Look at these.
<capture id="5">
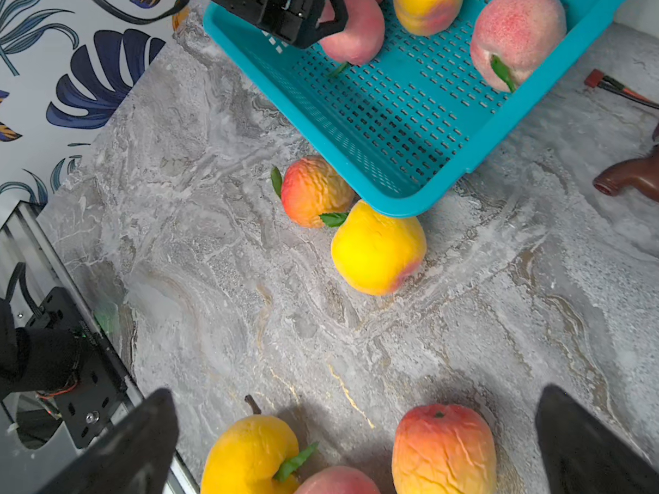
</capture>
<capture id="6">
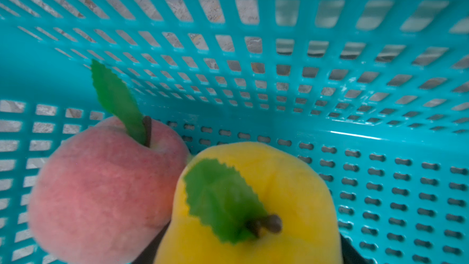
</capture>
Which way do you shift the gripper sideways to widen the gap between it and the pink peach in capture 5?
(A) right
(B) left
B
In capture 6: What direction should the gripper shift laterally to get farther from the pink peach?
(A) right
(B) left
A
